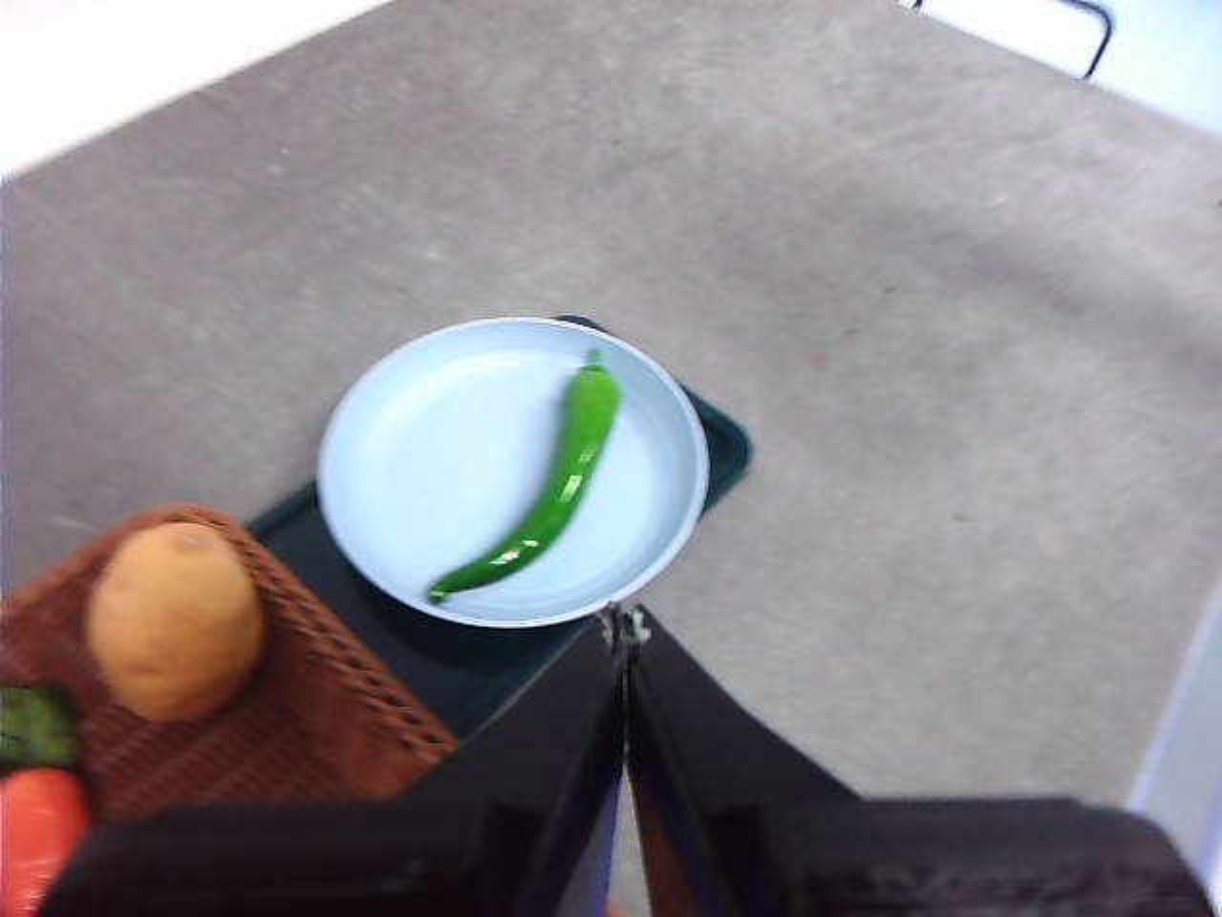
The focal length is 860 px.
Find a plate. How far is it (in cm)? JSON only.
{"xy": [440, 444], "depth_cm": 49.5}
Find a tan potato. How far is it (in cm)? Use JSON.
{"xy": [176, 625], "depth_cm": 33.9}
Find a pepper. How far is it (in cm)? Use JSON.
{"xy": [592, 392], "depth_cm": 49.5}
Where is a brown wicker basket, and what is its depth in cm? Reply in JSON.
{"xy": [325, 726], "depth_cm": 37.6}
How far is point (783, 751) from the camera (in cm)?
8.7
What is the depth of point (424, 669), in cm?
41.7
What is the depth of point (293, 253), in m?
0.586
